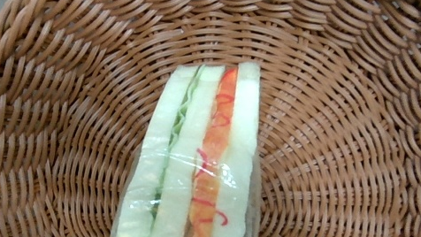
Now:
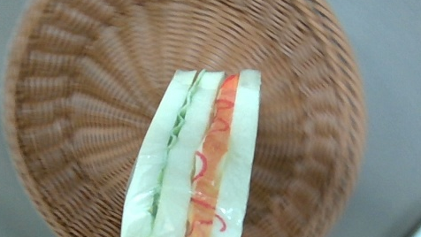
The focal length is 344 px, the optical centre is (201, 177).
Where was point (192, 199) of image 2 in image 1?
moved
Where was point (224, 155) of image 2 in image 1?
moved
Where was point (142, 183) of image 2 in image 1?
moved
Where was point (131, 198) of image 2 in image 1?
moved
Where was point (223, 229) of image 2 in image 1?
moved
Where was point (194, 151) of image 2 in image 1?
moved
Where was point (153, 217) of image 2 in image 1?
moved
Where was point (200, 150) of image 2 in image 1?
moved
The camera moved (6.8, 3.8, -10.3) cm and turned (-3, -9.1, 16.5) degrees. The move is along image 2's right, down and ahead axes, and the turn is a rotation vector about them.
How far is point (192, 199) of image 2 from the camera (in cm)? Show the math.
Match in image 1: it moved, so can't triangulate
Depth by eye ≈ 14.5 cm
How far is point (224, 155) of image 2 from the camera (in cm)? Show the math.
Match in image 1: it moved, so can't triangulate
Depth by eye ≈ 15.8 cm
